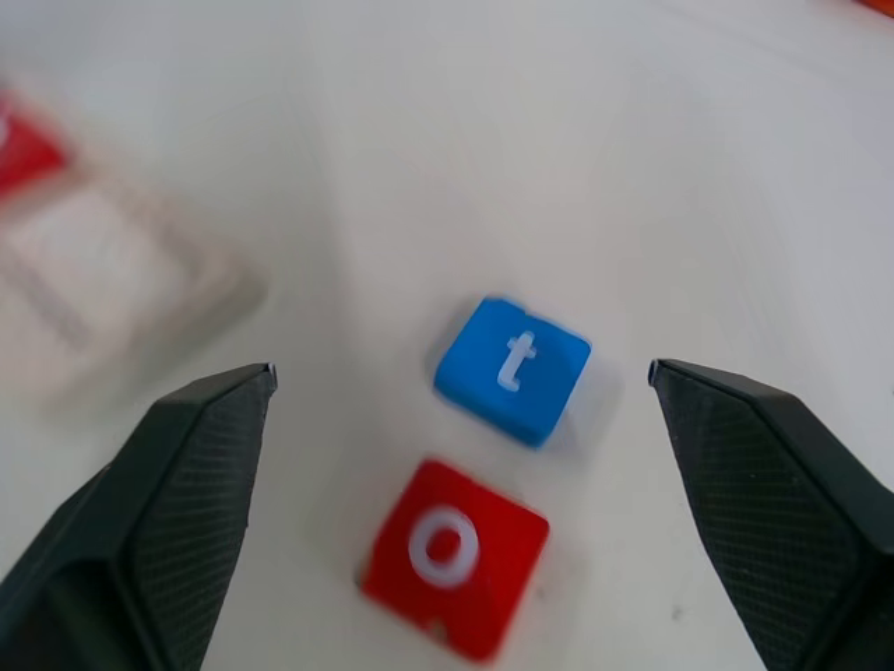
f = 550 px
Width-wise, the blue block @ x=513, y=364 comes in at 3.1 centimetres.
The scene depth at the blue block @ x=513, y=364 is 13.6 centimetres.
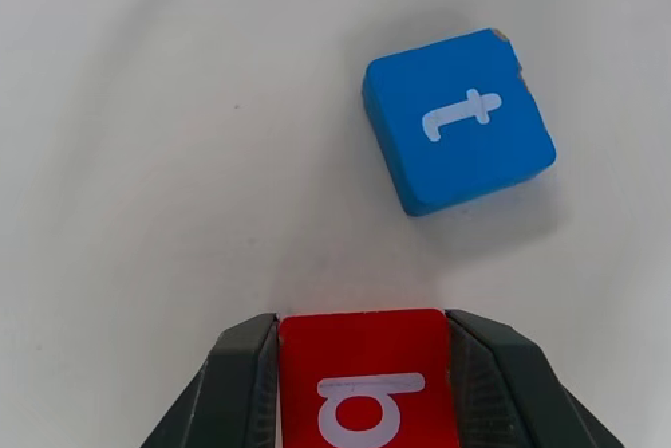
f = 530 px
The scene depth at the blue block @ x=449, y=103 is 10.3 centimetres.
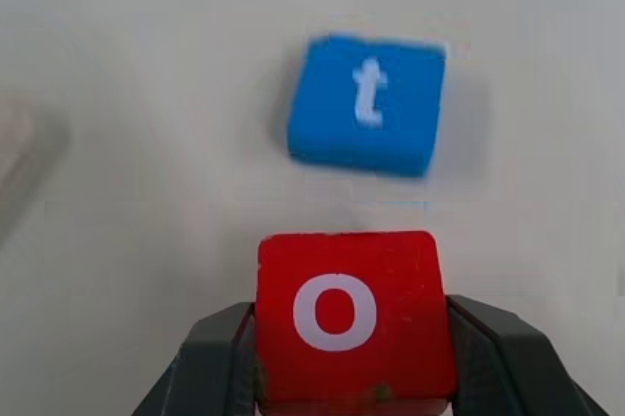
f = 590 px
The scene depth at the blue block @ x=366, y=102 is 12.5 centimetres.
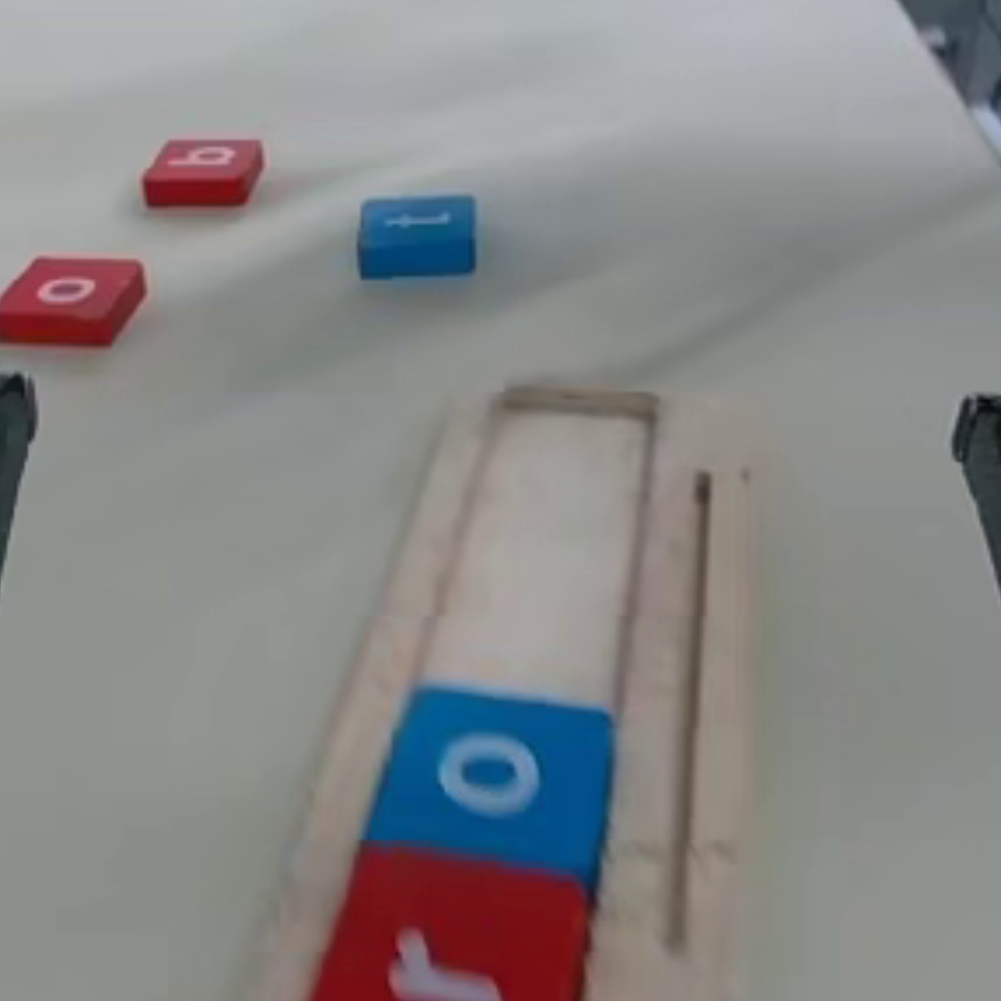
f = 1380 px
The scene depth at the blue block @ x=488, y=775 is 18.7 centimetres.
